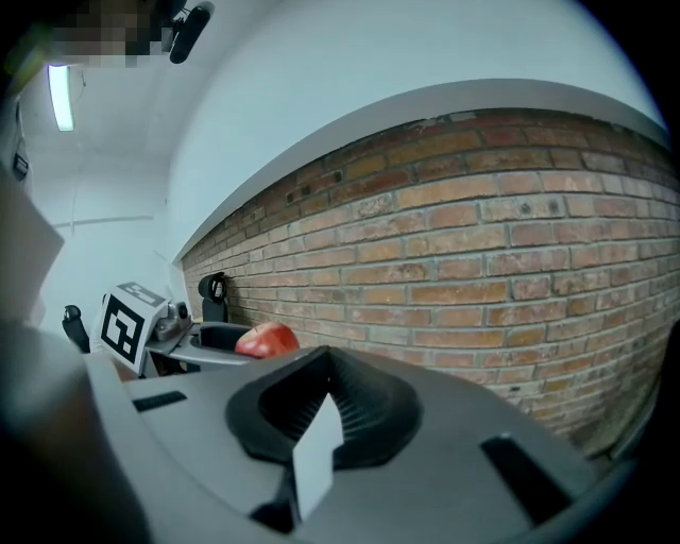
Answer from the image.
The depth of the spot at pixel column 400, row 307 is 0.387 metres.
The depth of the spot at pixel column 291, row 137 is 0.309 metres.
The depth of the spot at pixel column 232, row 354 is 0.136 metres.
